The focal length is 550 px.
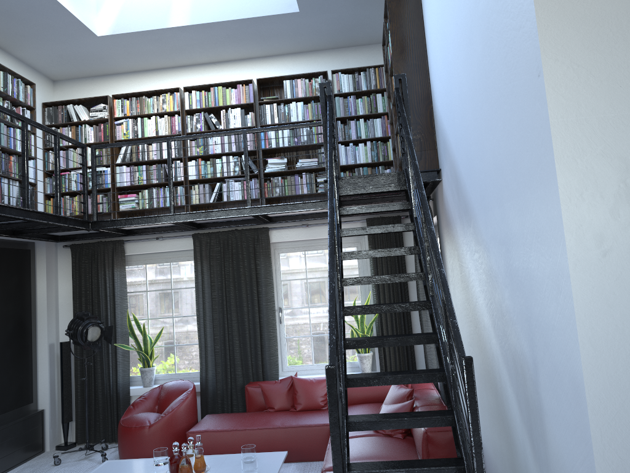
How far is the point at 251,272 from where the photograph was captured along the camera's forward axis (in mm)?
6413

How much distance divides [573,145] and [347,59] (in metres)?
5.20

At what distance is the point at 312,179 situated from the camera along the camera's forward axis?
20.8ft

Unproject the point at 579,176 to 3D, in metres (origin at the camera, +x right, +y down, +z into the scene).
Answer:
(0.88, -0.13, 1.81)

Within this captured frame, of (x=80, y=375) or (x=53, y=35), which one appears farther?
(x=80, y=375)

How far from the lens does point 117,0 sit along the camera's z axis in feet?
19.6

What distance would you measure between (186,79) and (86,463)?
4546 mm

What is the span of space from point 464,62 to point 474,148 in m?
0.51

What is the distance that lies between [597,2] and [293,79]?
499 cm

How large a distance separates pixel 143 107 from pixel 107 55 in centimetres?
70

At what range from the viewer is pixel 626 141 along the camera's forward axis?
5.94 ft

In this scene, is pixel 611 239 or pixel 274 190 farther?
pixel 274 190

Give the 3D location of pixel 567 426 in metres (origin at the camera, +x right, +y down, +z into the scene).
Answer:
(0.90, 0.75, 1.93)

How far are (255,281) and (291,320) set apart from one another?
2.22 feet

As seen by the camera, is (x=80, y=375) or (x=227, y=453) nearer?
(x=227, y=453)

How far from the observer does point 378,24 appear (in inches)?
243

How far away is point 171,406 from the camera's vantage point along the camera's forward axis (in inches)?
223

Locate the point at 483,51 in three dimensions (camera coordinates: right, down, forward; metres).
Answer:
(0.82, -0.79, 2.65)

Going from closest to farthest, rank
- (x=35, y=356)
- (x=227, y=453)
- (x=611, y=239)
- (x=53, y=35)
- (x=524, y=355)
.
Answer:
(x=611, y=239), (x=524, y=355), (x=227, y=453), (x=53, y=35), (x=35, y=356)

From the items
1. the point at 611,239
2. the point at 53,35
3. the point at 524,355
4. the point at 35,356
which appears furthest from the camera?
the point at 35,356

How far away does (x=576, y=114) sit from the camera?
72.2 inches

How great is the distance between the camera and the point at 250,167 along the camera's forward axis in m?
6.68

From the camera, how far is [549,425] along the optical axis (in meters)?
2.15
